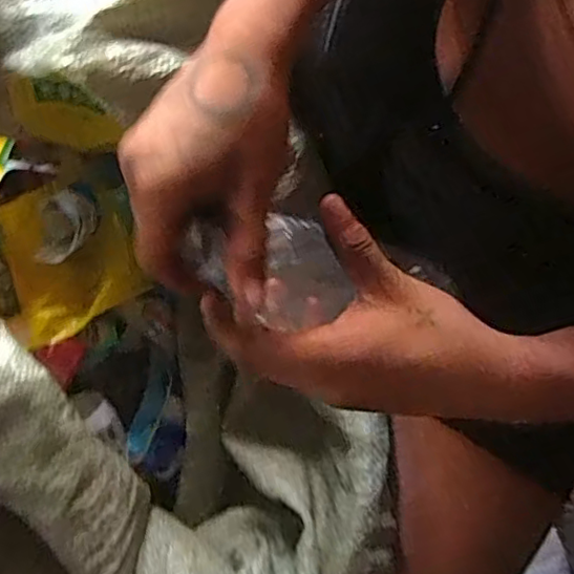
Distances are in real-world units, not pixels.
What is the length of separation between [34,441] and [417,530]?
28.0 centimetres

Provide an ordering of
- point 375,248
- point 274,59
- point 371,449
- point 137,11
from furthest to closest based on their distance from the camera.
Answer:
1. point 371,449
2. point 137,11
3. point 375,248
4. point 274,59

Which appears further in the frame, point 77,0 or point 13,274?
point 13,274

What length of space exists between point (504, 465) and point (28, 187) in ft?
1.43

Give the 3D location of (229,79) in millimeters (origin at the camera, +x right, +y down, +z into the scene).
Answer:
(-28, -104, 291)

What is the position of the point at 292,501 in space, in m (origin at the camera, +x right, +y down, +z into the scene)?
(-0.001, 0.156, 0.511)

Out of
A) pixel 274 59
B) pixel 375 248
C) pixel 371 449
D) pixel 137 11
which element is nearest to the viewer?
pixel 274 59

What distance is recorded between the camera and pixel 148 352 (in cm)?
56.4

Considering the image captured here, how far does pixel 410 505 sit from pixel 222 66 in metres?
0.35

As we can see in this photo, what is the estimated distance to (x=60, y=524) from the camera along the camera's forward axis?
1.513 ft

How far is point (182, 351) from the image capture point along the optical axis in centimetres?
54.8

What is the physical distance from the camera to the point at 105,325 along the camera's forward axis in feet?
1.80

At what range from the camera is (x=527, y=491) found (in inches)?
19.81

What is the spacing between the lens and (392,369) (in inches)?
13.32

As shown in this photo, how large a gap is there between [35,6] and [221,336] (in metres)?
0.32

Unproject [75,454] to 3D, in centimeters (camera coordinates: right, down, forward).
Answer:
(-15.7, 12.0, 45.9)

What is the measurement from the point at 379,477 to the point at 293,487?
2.90 inches

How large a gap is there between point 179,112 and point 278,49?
6.2 cm

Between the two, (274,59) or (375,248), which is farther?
(375,248)

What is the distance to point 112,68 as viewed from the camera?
408 millimetres

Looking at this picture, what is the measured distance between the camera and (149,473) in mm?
541

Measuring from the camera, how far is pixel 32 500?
47.5cm
